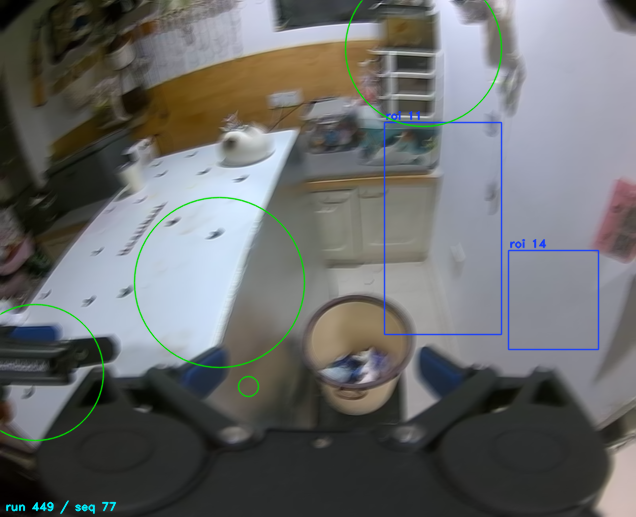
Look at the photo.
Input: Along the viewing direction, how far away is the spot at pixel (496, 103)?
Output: 538 millimeters
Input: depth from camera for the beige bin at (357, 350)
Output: 860 millimeters
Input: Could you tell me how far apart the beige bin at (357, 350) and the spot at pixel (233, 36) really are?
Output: 1689 millimeters
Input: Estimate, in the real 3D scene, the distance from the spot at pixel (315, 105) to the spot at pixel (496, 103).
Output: 1039 millimeters
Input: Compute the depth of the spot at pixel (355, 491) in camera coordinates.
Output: 40 millimeters
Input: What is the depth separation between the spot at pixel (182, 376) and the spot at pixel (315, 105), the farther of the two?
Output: 1252 millimeters
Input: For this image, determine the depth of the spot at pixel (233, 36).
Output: 1184 millimeters
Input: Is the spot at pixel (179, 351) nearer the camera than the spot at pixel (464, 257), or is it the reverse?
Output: the spot at pixel (179, 351)
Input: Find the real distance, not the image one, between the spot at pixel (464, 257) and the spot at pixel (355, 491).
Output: 1003 millimeters
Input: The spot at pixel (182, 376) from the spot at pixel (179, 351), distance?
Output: 334 millimeters
